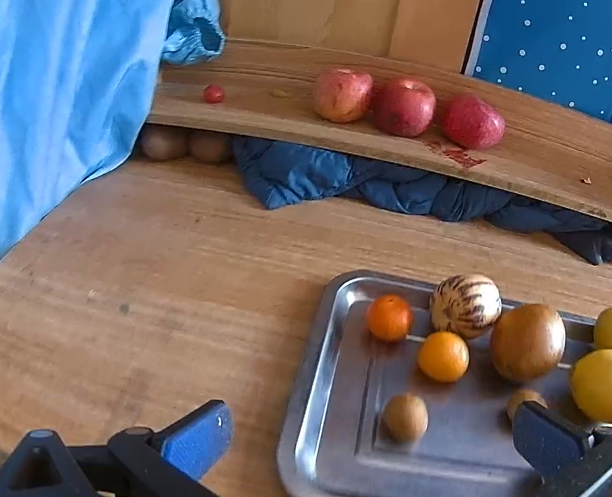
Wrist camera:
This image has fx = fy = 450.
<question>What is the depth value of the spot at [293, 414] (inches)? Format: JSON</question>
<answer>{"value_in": 9.7}</answer>
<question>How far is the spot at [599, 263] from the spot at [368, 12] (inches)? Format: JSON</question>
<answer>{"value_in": 15.6}</answer>
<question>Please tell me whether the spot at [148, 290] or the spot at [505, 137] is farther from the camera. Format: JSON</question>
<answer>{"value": "spot at [505, 137]"}</answer>
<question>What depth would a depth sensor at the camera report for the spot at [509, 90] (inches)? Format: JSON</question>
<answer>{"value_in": 17.8}</answer>
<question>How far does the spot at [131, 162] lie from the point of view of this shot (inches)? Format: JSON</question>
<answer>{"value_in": 20.0}</answer>
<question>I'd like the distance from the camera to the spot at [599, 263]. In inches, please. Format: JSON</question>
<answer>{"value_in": 16.6}</answer>
